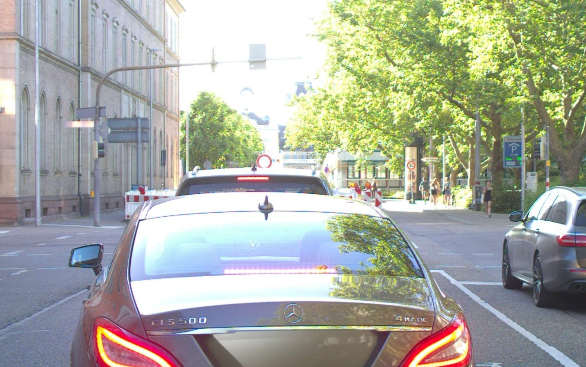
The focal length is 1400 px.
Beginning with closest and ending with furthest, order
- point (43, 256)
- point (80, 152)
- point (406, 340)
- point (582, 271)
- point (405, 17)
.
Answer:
1. point (406, 340)
2. point (582, 271)
3. point (43, 256)
4. point (80, 152)
5. point (405, 17)

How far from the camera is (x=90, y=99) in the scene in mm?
56342

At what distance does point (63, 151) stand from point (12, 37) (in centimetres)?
706

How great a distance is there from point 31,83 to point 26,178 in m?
3.01

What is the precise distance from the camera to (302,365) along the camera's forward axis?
5.70 metres

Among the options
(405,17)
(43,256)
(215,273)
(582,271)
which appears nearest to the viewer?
(215,273)

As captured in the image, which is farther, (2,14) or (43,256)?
(2,14)

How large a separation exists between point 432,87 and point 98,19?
27.0 meters

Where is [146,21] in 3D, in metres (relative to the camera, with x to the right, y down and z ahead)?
(-7.49, -8.20, 72.16)

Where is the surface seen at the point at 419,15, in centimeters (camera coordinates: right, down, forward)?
(594, -784, 6624)

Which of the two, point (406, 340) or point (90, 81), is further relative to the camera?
point (90, 81)

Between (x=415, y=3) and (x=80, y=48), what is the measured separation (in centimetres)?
2202

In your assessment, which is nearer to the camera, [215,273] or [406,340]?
[406,340]

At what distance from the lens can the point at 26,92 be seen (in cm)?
4447

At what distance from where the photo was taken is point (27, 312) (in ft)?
54.1

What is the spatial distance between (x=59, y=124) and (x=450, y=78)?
2563 cm

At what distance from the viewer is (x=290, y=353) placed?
5.75 m

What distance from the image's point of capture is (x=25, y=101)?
4446cm

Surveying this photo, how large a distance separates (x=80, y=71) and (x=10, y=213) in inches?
432

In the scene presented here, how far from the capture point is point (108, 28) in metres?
59.6

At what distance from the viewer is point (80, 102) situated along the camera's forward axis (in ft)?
177

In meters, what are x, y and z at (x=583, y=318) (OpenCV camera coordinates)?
(3.29, 1.51, 15.83)

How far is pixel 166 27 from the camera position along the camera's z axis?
7998cm
